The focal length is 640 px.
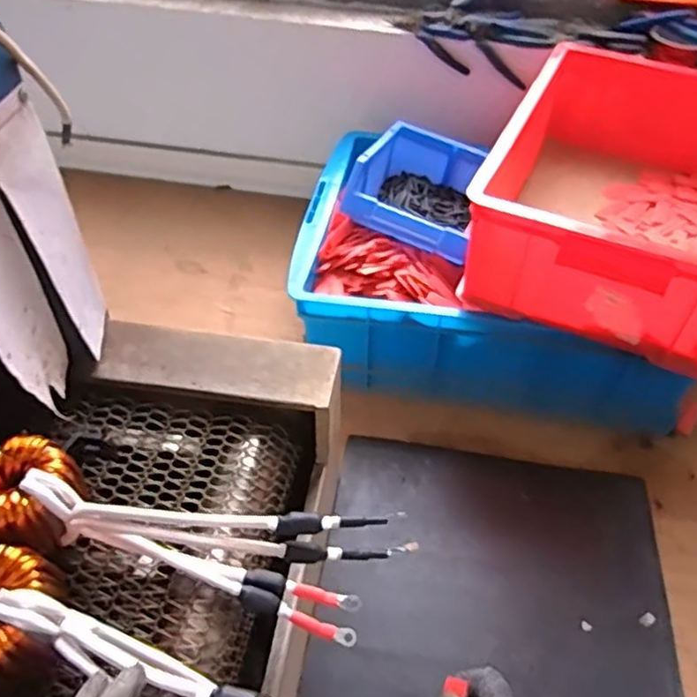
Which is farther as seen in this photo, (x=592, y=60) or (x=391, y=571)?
(x=592, y=60)

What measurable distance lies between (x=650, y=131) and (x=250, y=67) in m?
0.60

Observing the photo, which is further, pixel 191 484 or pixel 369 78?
pixel 369 78

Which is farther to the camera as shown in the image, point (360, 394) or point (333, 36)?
point (333, 36)

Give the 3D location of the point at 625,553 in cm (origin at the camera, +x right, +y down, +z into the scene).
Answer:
(29.9, 22.1, 68.6)

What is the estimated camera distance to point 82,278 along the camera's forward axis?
563 mm

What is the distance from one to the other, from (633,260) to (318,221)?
395mm

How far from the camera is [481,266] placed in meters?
0.68

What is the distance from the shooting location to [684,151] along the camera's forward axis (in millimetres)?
850

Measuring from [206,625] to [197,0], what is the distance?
2.940 feet

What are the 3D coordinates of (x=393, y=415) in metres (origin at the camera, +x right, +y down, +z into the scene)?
(0.056, 0.084, 0.801)

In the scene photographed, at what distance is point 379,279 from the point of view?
77.7cm

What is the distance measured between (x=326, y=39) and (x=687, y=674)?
0.93 m

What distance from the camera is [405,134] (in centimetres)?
88.5

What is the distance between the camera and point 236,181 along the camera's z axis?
1.15m

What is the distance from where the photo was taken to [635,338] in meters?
0.65

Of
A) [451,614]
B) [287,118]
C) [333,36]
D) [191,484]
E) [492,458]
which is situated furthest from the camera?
[287,118]

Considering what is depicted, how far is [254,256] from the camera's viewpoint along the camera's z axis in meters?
1.05

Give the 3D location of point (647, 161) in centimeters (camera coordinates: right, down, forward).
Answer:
(41.3, -25.8, 88.3)

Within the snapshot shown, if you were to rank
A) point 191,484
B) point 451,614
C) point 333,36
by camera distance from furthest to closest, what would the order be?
1. point 333,36
2. point 451,614
3. point 191,484

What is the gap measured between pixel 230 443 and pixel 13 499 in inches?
6.79

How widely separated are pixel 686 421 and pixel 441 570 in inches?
14.94

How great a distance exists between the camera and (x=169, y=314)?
3.047 ft
